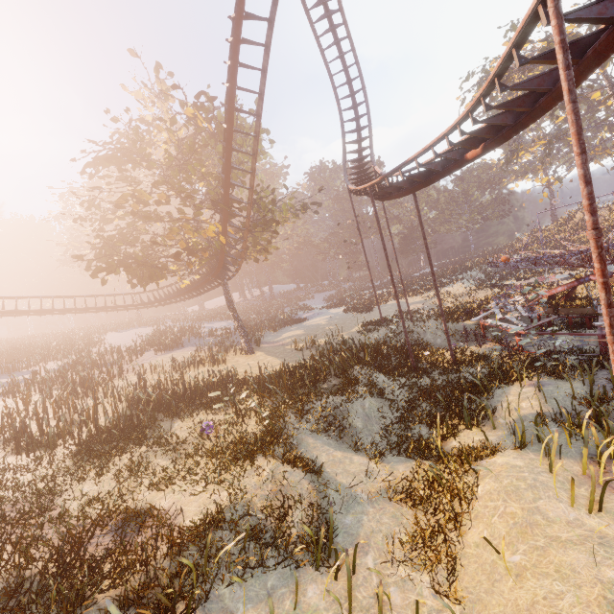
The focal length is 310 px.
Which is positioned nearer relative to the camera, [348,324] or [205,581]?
[205,581]

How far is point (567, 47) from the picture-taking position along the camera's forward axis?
490 centimetres

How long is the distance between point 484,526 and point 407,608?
235 cm

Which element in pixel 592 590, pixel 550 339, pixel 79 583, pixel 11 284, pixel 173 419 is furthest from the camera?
pixel 11 284

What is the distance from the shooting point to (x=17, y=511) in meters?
8.36

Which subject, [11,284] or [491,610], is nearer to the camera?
[491,610]

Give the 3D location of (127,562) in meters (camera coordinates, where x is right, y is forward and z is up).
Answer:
(-3.73, 6.36, -5.30)

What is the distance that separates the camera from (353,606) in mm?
5754

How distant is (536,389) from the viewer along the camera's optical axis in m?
11.3

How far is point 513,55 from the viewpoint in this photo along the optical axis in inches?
237

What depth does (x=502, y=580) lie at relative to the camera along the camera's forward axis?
18.2 feet

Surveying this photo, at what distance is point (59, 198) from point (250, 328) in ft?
122

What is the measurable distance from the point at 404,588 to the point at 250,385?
12.0m

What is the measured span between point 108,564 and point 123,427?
629 cm

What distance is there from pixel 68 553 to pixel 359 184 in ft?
70.6

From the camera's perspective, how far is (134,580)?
5.88 meters

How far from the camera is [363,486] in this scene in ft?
28.3

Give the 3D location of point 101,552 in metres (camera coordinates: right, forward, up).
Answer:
(-4.65, 6.93, -5.54)

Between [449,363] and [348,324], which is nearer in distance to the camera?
[449,363]

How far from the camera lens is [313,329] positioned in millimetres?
30641

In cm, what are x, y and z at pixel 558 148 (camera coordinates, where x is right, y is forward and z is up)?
(4642, 5659, 2927)

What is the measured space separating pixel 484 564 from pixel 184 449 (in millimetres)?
9823

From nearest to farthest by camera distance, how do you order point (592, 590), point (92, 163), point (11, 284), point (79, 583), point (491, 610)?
1. point (592, 590)
2. point (491, 610)
3. point (79, 583)
4. point (92, 163)
5. point (11, 284)
